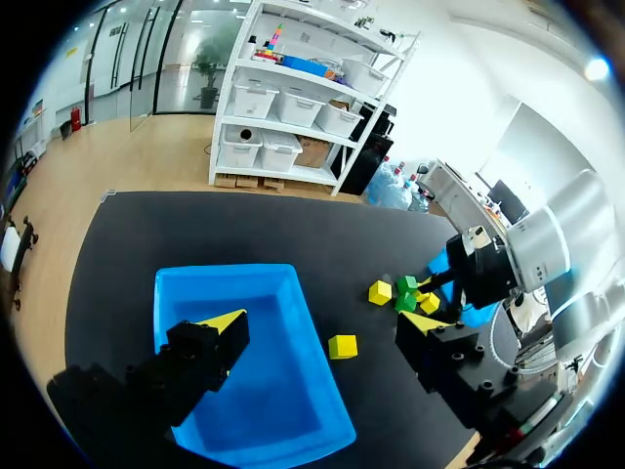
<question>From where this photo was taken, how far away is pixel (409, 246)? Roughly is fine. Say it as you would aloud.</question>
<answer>Fifty-three centimetres</answer>
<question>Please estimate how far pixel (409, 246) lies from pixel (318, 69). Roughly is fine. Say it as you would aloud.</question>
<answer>One hundred twenty-seven centimetres</answer>
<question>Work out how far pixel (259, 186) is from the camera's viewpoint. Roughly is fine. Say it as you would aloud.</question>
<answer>One hundred fifty-seven centimetres</answer>
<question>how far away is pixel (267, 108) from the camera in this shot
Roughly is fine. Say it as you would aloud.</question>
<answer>One hundred twelve centimetres</answer>
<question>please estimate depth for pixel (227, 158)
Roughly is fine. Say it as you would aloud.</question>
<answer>One hundred twenty-nine centimetres</answer>
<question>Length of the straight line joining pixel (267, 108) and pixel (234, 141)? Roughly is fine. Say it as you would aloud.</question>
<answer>Thirty-one centimetres</answer>
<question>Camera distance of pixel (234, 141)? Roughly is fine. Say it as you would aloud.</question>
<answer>One hundred twenty-one centimetres</answer>
